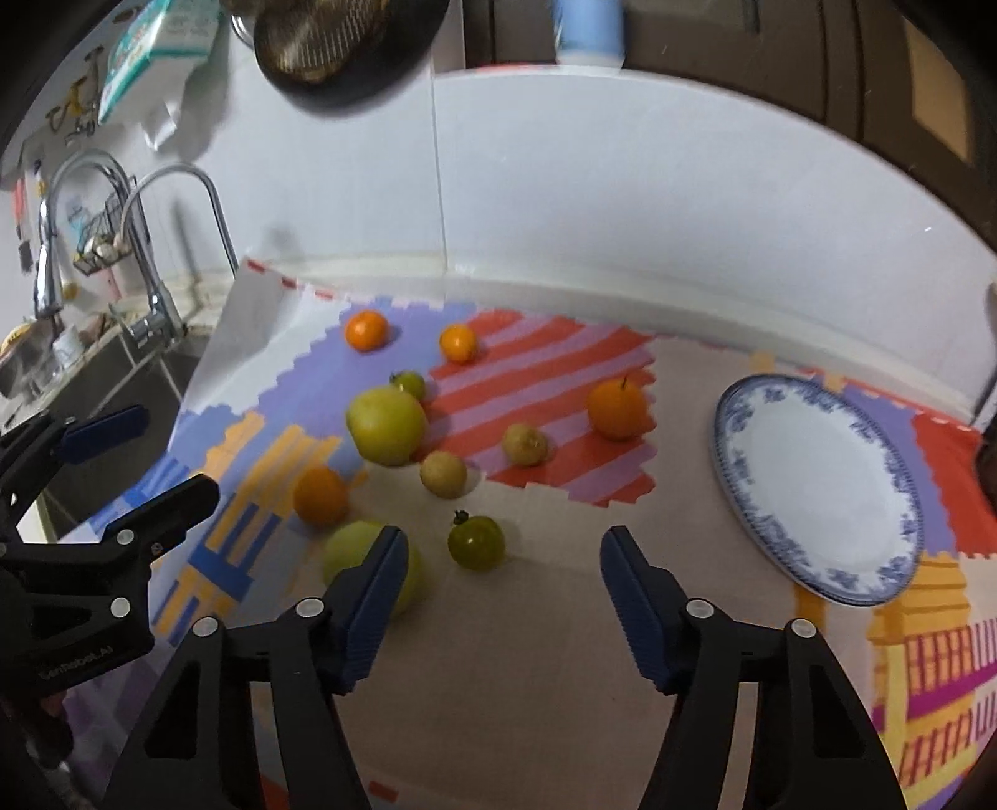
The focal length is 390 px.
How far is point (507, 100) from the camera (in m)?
0.229
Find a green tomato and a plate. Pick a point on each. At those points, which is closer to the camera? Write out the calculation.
Green tomato: at (476, 541), depth ~ 17.7 cm
Plate: at (741, 399), depth ~ 26.1 cm
Depths: 17.7 < 26.1
Answer: green tomato
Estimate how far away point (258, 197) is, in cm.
34.4
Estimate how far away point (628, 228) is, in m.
0.285
